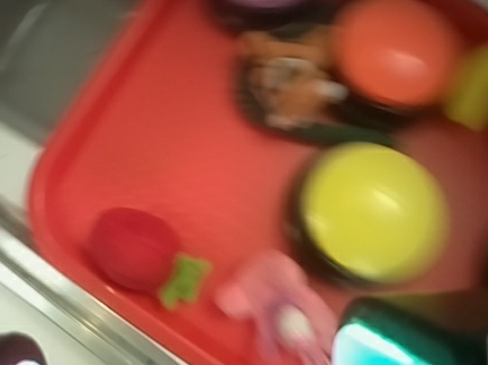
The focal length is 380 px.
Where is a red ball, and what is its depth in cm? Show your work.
Position in the image: (133, 247)
Endpoints: (91, 231), (172, 266)
Size in the image = √((172 − 91)² + (266 − 231)²) = 88 px
Physical size ≈ 5.0 cm
Distance = focal length × physical size ÷ size in the image = 380 × 5.0 ÷ 88 = 21.6 cm
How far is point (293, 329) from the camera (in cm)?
19.2
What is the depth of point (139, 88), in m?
0.250
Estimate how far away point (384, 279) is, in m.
0.197
